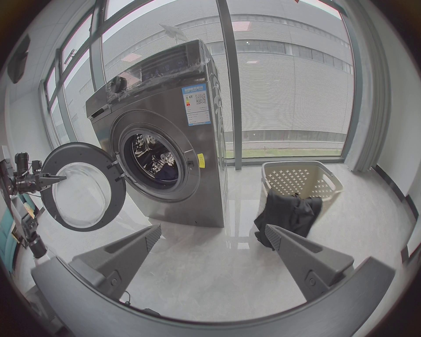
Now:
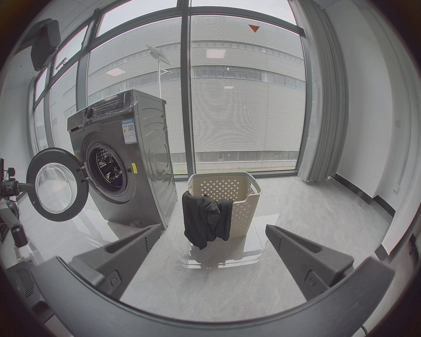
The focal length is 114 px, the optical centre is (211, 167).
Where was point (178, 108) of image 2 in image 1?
[223, 82]
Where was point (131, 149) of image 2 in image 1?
[198, 133]
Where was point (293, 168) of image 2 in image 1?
[338, 155]
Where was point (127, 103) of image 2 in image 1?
[195, 59]
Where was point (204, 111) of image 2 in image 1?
[254, 85]
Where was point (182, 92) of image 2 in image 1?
[230, 62]
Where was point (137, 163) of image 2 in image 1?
[207, 152]
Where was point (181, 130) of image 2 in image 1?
[228, 108]
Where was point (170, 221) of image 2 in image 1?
[225, 217]
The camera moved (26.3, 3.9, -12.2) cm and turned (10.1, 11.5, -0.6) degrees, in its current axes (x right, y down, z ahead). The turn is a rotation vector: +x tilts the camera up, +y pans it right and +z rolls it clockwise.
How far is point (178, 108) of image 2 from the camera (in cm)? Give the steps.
In image 1: (223, 82)
Lens distortion: too large to triangulate
Depth ~ 103.6 cm
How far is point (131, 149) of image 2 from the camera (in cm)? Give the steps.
In image 1: (198, 133)
Lens distortion: too large to triangulate
Depth ~ 45.4 cm
